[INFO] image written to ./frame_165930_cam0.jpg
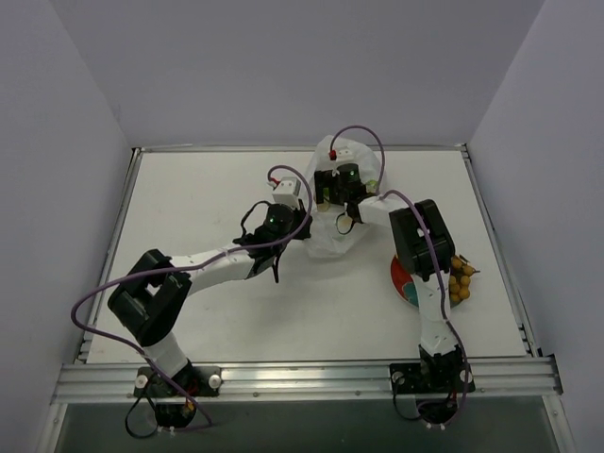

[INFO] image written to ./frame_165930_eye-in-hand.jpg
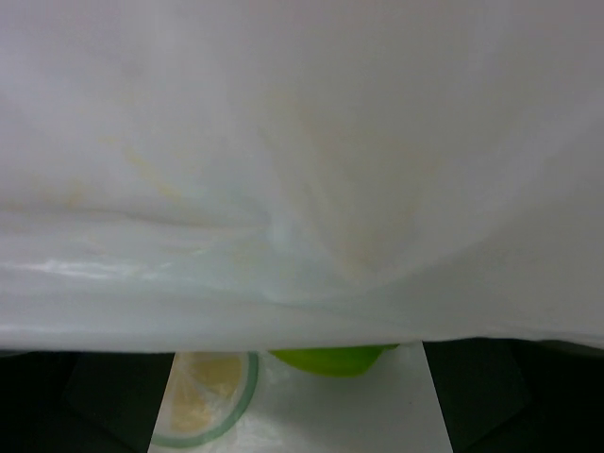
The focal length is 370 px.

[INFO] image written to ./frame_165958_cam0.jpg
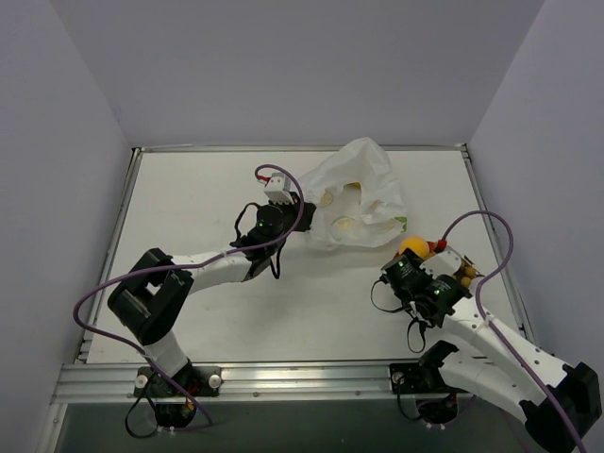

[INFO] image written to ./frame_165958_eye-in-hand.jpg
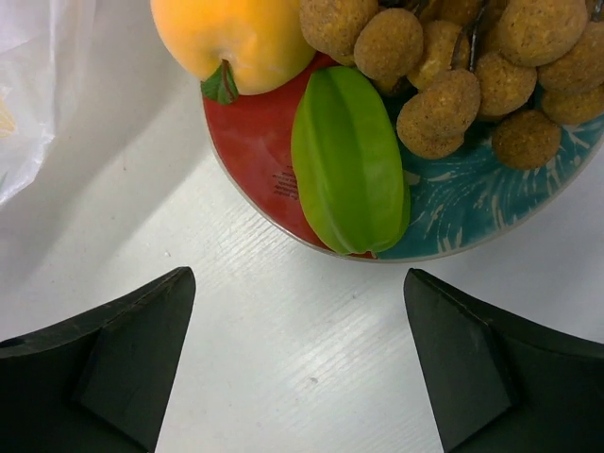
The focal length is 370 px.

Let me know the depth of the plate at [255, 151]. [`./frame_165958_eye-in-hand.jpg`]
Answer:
20.7 centimeters
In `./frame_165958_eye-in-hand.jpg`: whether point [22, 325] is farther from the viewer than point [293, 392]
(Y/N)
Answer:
Y
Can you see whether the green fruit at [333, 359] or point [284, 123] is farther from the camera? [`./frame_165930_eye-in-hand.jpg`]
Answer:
point [284, 123]
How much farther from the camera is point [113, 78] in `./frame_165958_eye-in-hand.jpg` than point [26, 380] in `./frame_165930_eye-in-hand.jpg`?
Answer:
19.0 centimeters
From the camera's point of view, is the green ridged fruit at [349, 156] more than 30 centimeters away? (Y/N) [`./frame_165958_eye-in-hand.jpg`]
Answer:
N
